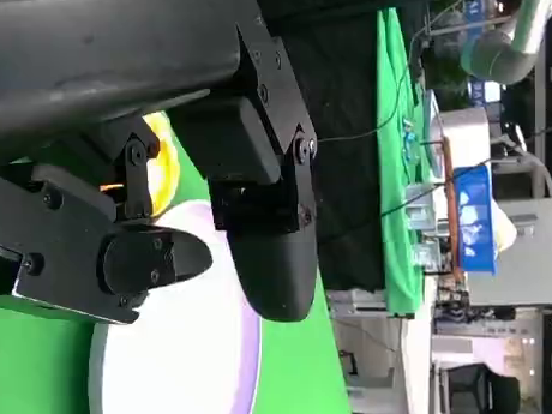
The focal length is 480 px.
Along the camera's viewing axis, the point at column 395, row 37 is 35.9 inches out.
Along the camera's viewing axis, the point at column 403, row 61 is 40.8 inches out.
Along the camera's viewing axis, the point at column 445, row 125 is 80.2 inches out.
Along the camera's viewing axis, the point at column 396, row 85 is 35.6 inches out.
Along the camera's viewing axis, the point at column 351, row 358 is 125.3 inches out.
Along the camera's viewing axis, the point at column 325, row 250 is 42.1 inches out.
